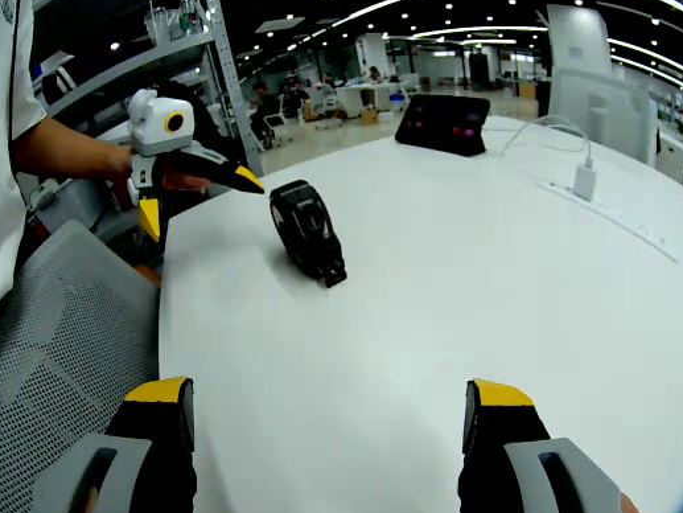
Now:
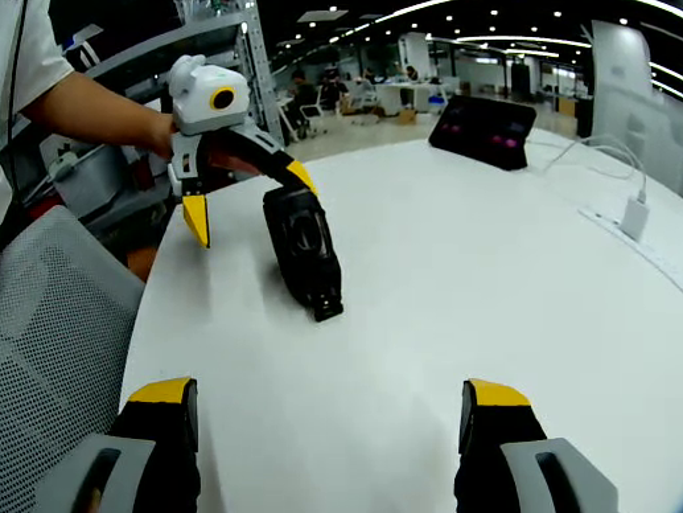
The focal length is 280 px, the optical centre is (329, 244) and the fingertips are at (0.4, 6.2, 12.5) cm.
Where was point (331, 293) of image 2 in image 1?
[336, 264]
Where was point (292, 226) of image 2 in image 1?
[301, 212]
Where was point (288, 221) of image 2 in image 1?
[297, 208]
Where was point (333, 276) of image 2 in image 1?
[336, 251]
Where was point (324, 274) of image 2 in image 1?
[328, 250]
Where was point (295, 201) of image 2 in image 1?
[299, 193]
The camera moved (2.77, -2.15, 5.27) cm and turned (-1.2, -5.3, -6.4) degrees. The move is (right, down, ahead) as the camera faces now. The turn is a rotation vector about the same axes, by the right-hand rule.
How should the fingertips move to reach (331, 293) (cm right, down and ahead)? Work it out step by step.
Match in image 1: (336, 264)
Lens distortion: small
With the camera's turn undone = (336, 264) rotated by (1.2, 5.3, 6.4) degrees = (360, 260)
Parallax in y = 260 - 293 = -33 px
Pixels from centre = 260 - 244 = 16 px
Depth = (focal length * move down - pixels from centre * move ahead) / parallax = (280 * (-2.15) - 16 * 5.27) / (-33) = (-602 - 84.32) / (-33) = -686.32 / (-33) = 20.8 cm
Right of the camera = (x - centre x) * depth / focal length = (331 - 329) * 20.8 / 280 = 0.1 cm
Down from the camera = (y - centre y) * depth / focal length = (293 - 244) * 20.8 / 280 = 3.6 cm
Offset = (right, down, depth) - fingertips = (0.1, 3.6, 20.8) - (0.4, 6.2, 12.5) = (-0.3, -2.6, 8.3) cm
Between the fingers? no
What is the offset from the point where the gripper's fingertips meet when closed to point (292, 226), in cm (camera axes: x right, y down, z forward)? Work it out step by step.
Match in image 1: (301, 212)
Lens distortion: small
With the camera's turn undone = (301, 212) rotated by (1.2, 5.3, 6.4) degrees = (331, 205)
Parallax in x = 331 - 292 = 39 px
Pixels from centre = 331 - 329 = 2 px
Depth = (focal length * move right - pixels from centre * move ahead) / parallax = (280 * 2.77 - 2 * 5.27) / 39 = (775.6 - 10.54) / 39 = 765.06 / 39 = 19.6 cm
Right of the camera = (x - centre x) * depth / focal length = (292 - 329) * 19.6 / 280 = -2.6 cm
Down from the camera = (y - centre y) * depth / focal length = (226 - 244) * 19.6 / 280 = -1.3 cm
Offset = (right, down, depth) - fingertips = (-2.6, -1.3, 19.6) - (0.4, 6.2, 12.5) = (-3.0, -7.5, 7.1) cm
Between the fingers? no
